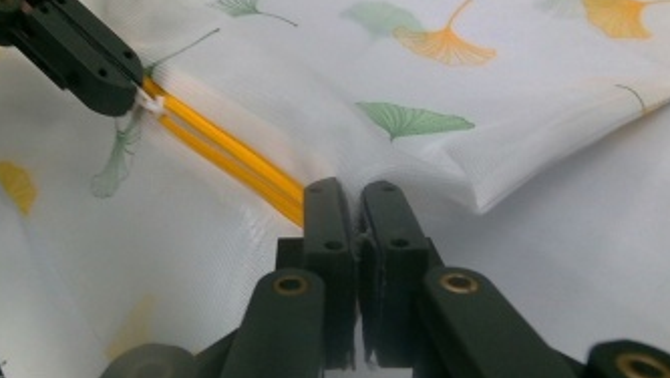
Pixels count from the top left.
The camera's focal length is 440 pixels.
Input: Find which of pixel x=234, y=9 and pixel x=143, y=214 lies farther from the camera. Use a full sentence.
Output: Of the pair pixel x=234, y=9 and pixel x=143, y=214, the one farther out is pixel x=234, y=9.
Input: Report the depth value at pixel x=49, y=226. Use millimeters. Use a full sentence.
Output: The estimated depth of pixel x=49, y=226 from the camera is 206 mm.
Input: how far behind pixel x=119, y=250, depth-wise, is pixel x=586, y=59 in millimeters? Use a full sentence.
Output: The depth of pixel x=586, y=59 exceeds that of pixel x=119, y=250 by 40 mm.
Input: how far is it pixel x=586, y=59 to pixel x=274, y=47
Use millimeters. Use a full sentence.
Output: The segment joining pixel x=586, y=59 and pixel x=274, y=47 has a length of 170 mm.
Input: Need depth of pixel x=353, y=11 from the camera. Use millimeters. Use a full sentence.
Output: Measured from the camera, pixel x=353, y=11 is 270 mm away.
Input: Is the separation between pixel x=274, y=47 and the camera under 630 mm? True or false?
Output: true
